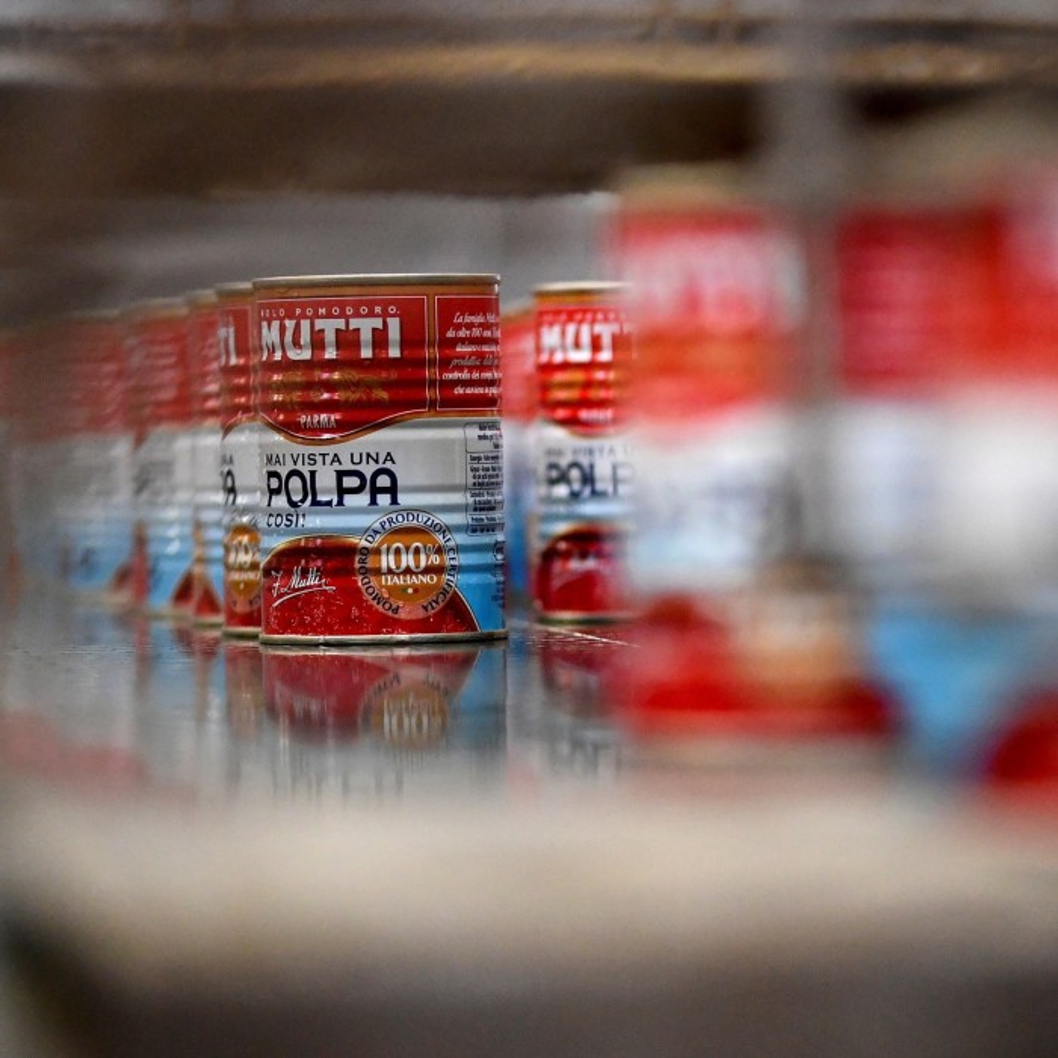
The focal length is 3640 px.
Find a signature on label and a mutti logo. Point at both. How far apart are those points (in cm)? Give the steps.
Signature on label: pixel (298, 584), depth: about 106.1 cm
Mutti logo: pixel (330, 330), depth: about 105.6 cm
Gap in the image plane: about 7.4 cm
Depth gap = 106.1 - 105.6 = 0.5 cm
Total distance = sqrt(gap in the image plane^2 + depth gap^2) = sqrt(7.4^2 + 0.5^2) = 7.4 cm
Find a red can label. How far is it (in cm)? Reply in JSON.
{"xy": [381, 467], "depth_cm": 105.1}
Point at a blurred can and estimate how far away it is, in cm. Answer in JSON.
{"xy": [711, 381], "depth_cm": 76.0}
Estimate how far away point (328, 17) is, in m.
0.825
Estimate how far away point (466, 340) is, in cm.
106.5
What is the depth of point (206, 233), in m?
1.117
